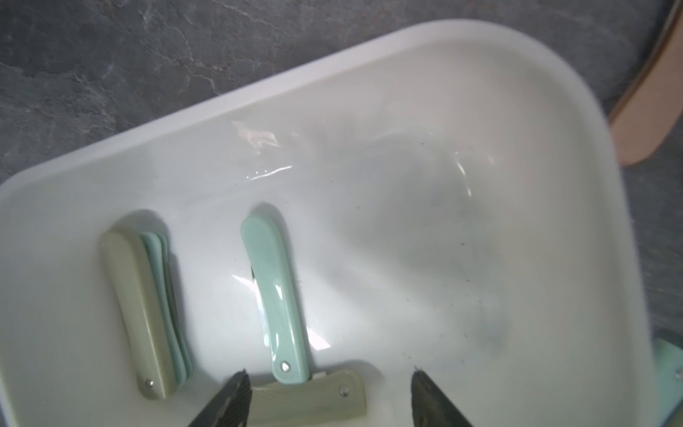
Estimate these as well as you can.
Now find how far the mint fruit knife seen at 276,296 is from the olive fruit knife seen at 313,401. approx. 63 millimeters
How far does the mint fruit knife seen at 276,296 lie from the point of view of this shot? approx. 146 millimeters
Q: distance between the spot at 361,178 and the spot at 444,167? approx. 46 millimeters
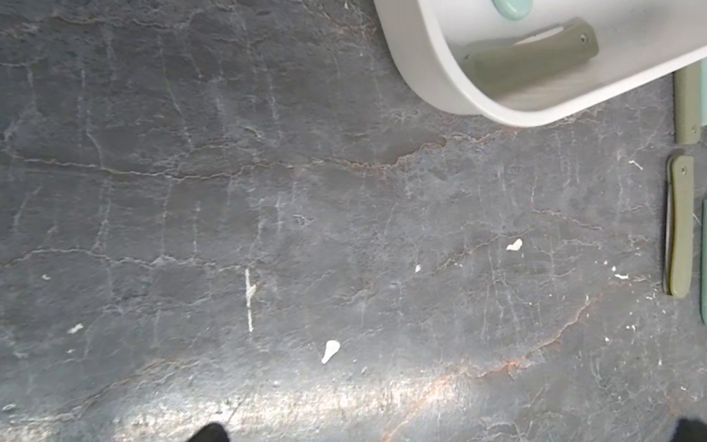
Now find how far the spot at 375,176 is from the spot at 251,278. approx. 70 millimeters
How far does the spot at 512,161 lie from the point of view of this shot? approx. 255 millimeters
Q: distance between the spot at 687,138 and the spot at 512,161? approx. 157 millimeters
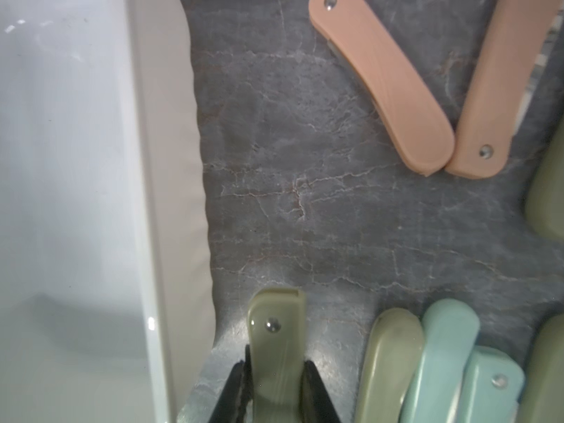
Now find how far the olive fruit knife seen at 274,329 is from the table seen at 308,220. approx. 60 millimeters
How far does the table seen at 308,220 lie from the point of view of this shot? approx. 131 millimeters
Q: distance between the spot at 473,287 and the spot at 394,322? approx. 42 millimeters
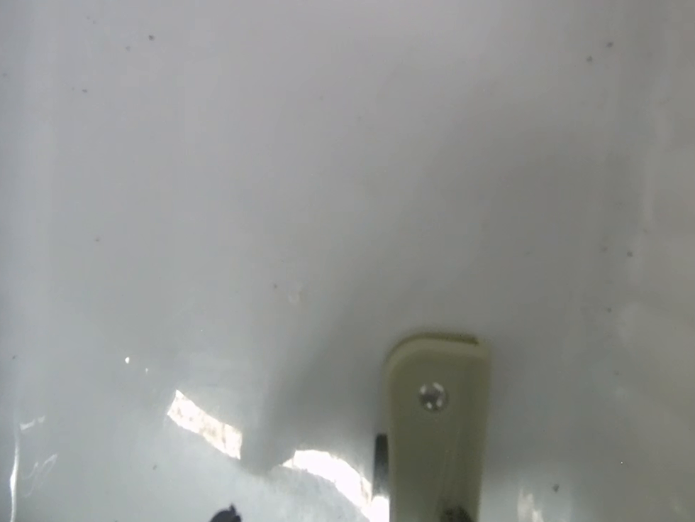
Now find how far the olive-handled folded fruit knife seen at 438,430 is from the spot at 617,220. approx. 56 millimeters
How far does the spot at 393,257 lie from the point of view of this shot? approx. 105 millimeters
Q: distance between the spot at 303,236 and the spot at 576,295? approx. 60 millimeters
